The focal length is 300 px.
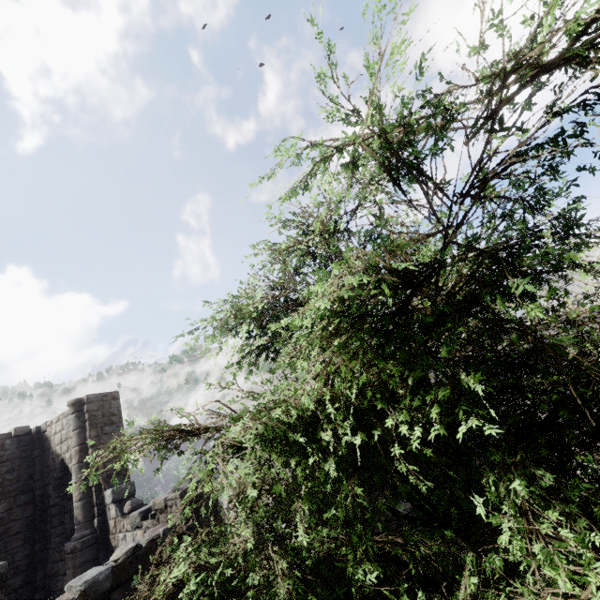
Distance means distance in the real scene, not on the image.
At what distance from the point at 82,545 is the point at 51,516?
403 cm

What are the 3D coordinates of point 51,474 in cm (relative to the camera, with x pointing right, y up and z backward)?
(-1080, -759, -1302)

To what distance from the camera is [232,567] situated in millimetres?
4773

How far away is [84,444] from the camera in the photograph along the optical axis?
1145 centimetres

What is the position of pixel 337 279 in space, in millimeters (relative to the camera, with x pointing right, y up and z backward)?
(207, 110, -1639)

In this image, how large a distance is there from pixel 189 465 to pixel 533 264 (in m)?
93.6

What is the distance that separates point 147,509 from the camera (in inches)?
391

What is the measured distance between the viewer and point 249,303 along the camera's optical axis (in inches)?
168

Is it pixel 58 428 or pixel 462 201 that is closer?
pixel 462 201

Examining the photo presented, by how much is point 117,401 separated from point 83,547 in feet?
15.9

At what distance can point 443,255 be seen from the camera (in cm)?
206

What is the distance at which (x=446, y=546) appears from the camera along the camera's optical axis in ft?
16.6

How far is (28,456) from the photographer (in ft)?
44.4

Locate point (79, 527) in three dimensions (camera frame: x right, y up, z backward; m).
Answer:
(-7.71, -7.94, -10.48)

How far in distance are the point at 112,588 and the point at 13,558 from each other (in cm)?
948

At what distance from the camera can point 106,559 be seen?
10.3 m

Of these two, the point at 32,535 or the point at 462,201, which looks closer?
the point at 462,201

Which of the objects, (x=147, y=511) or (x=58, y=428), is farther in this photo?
(x=58, y=428)

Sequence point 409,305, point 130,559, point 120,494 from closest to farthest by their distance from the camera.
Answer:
point 409,305
point 130,559
point 120,494

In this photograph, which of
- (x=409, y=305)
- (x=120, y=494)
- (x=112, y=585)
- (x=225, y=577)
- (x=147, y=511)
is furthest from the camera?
(x=120, y=494)

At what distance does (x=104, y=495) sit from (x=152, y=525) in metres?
2.85

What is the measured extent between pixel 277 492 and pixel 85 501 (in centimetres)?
1179

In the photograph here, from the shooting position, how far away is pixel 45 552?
12336 millimetres
